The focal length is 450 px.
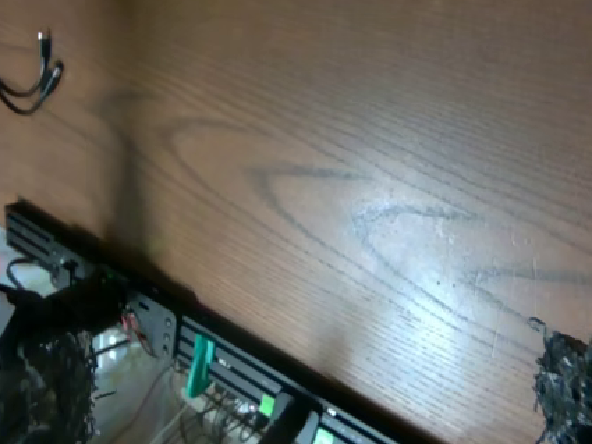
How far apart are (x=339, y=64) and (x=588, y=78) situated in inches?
6.36

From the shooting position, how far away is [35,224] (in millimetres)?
559

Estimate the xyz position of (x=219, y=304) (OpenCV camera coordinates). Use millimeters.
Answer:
(-79, 85, 470)

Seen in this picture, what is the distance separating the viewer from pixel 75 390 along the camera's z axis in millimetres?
92

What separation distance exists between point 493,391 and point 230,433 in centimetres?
169.2

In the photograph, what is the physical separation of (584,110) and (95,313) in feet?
1.531

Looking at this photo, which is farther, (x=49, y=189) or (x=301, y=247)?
(x=49, y=189)

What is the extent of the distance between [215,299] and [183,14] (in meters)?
0.273

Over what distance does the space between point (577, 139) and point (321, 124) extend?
176 mm

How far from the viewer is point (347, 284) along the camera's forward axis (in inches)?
15.22

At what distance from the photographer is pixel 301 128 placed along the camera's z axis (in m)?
0.365

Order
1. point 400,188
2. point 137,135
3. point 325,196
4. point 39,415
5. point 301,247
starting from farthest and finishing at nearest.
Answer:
point 137,135 > point 301,247 > point 325,196 > point 400,188 > point 39,415

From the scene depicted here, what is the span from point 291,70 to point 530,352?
0.912 ft

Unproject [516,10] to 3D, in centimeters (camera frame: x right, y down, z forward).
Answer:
(13.4, -12.9, 27.0)

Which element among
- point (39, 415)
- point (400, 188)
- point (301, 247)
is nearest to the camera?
point (39, 415)

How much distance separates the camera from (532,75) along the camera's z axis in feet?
0.904

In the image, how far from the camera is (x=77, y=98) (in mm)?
482

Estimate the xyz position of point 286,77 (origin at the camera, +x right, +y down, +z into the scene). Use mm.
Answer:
(-8, -115, 357)

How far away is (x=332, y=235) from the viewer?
380 mm

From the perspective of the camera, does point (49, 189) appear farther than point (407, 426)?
Yes

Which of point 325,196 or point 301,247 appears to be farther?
point 301,247

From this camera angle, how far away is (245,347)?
0.451 meters

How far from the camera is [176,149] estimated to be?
435 mm
